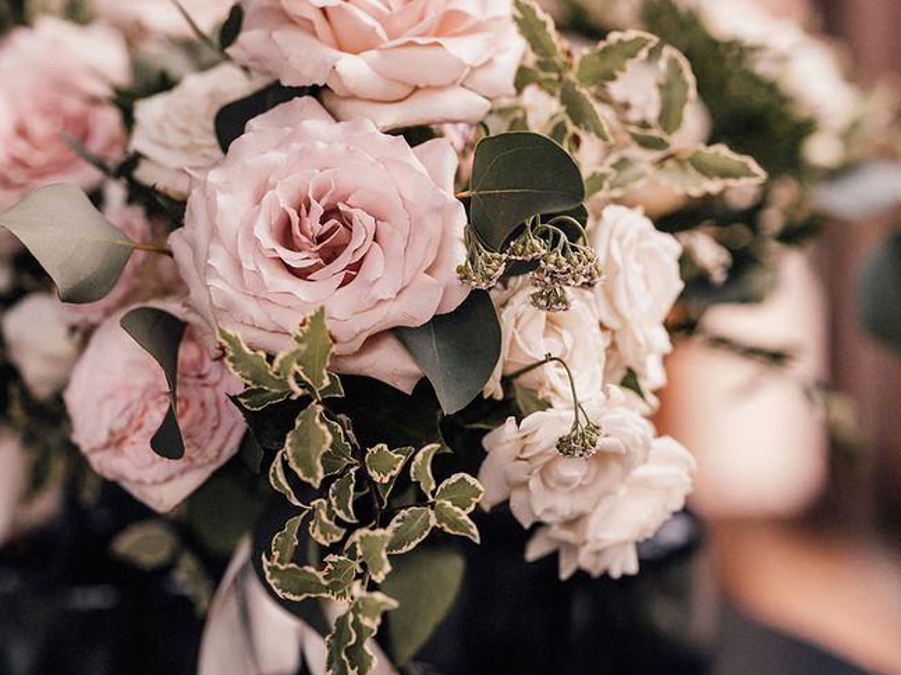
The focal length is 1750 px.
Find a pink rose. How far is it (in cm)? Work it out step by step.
Pixel: (326, 237)
Edges: (187, 209), (457, 262)
Size in pixels = sqrt((457 - 187)**2 + (262 - 209)**2) = 275 px
Actual size ~ 8.0 cm
Distance = focal length * actual size / size in pixels = 1750 * 8.0 / 275 = 50.9 cm
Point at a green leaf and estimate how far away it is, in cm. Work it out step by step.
Pixel: (165, 354)
Edges: (151, 308), (174, 458)
Size in pixels = sqrt((174 - 151)**2 + (458 - 308)**2) = 152 px
Actual size ~ 4.7 cm
Distance = focal length * actual size / size in pixels = 1750 * 4.7 / 152 = 54.1 cm
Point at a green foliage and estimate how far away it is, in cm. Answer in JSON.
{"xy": [348, 490], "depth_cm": 51.6}
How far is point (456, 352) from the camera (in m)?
0.517
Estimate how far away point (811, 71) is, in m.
0.761
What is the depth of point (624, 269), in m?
0.551
